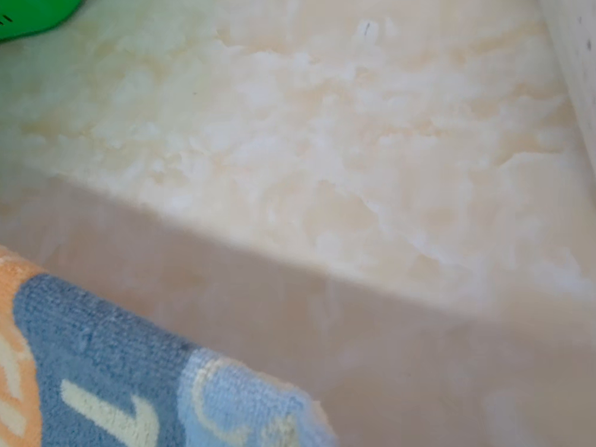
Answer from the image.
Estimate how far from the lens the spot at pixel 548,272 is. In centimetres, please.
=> The camera is 14.8 cm from the spot at pixel 548,272.
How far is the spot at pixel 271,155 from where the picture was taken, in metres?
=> Its depth is about 0.204 m.
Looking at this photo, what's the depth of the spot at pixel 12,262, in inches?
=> That's 5.6 in.
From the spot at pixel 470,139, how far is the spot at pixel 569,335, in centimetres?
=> I'd say 8.7 cm.
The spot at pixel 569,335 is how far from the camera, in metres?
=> I'd estimate 0.137 m.
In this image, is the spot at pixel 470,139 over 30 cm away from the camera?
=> Nope
